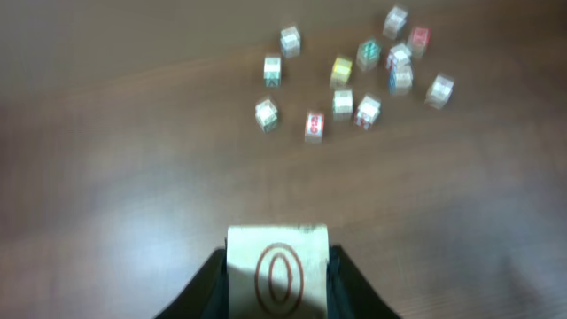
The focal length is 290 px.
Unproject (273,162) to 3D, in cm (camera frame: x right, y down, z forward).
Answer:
(-1.8, 0.3, 50.2)

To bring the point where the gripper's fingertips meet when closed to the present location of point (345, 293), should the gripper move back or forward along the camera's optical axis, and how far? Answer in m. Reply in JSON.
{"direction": "back", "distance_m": 0.027}

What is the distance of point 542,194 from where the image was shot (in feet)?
1.516

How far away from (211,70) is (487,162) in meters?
0.530

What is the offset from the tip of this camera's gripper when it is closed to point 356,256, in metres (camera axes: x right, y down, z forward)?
(0.114, 0.115, 0.350)

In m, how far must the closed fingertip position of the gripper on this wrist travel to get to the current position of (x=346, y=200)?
0.394

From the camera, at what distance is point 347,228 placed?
18.12 inches

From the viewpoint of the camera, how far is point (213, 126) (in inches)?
20.86

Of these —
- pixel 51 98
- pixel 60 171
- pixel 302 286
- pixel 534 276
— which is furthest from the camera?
pixel 51 98

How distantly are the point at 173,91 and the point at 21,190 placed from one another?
32.0 cm

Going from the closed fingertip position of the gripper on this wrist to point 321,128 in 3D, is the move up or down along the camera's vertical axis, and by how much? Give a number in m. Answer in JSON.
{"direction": "up", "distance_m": 0.089}

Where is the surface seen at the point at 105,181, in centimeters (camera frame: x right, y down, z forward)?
(-31.5, 3.7, 50.6)

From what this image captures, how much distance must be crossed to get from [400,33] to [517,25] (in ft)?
0.766

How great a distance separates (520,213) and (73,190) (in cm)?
75.2

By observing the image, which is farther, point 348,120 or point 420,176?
point 348,120

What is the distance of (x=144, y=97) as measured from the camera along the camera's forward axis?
0.557 m

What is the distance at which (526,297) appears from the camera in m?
0.417

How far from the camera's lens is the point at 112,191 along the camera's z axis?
499mm

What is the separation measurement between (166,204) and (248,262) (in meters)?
0.446

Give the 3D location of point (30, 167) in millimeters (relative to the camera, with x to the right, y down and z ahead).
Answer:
(-466, 12, 523)

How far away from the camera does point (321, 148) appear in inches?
19.89

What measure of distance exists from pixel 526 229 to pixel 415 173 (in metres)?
0.185

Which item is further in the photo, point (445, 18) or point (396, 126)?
point (445, 18)

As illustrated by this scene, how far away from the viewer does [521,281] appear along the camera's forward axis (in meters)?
0.423

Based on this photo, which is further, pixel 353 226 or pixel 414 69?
pixel 414 69

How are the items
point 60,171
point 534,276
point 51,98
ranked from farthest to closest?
point 51,98 > point 60,171 > point 534,276

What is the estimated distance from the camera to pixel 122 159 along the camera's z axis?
0.518 metres
